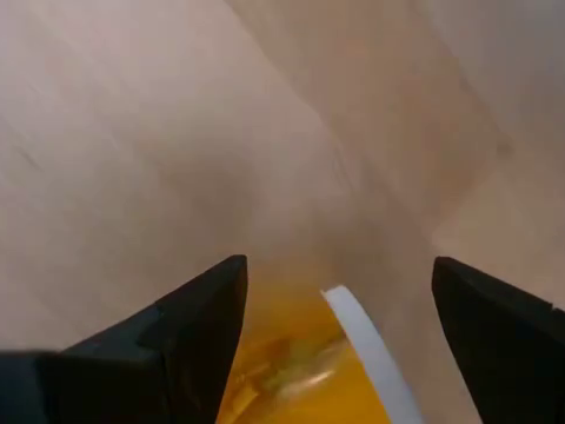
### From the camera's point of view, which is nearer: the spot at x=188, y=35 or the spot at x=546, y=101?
the spot at x=188, y=35

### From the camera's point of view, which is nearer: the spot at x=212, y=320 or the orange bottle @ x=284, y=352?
the spot at x=212, y=320

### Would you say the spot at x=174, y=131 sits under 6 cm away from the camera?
no

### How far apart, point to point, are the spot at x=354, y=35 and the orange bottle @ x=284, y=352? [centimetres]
about 10.3 cm

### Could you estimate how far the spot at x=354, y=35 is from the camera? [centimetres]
about 11.8 cm

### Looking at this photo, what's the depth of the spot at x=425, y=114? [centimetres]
about 12.5 cm

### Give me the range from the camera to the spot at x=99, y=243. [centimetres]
about 11.0 cm

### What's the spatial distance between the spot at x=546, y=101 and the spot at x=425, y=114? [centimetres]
about 5.0 cm

